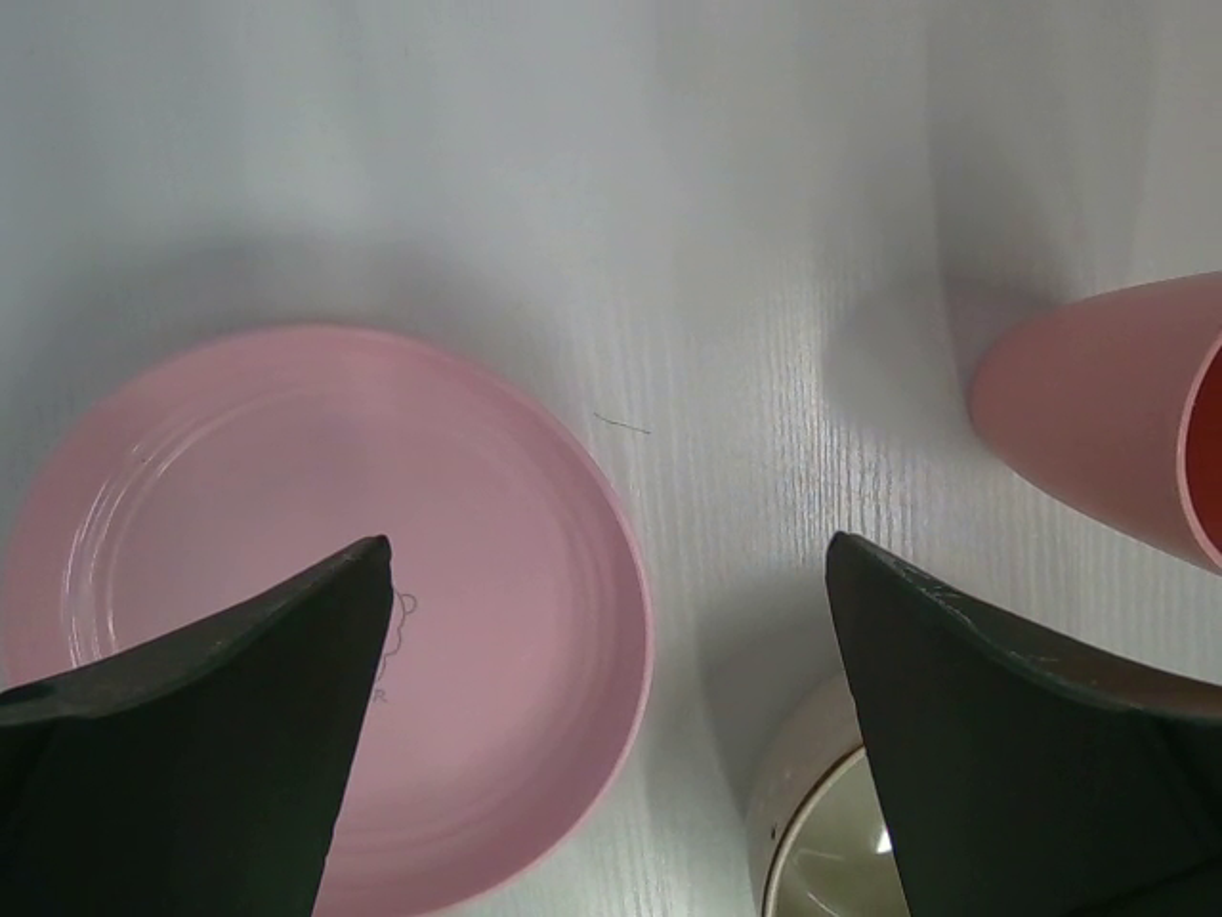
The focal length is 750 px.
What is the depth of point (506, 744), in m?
0.268
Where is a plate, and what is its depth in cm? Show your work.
Position in the image: (273, 447)
Opposite edges: (96, 407), (600, 792)
Size in the image = √((600 − 96)² + (792 − 407)²) = 634 px
Physical size ≈ 19.5 cm
Distance from the camera = focal length × physical size / size in the image = 750 × 19.5 / 634 = 23.1 cm
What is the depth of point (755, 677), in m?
0.275
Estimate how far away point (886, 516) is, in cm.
27.0
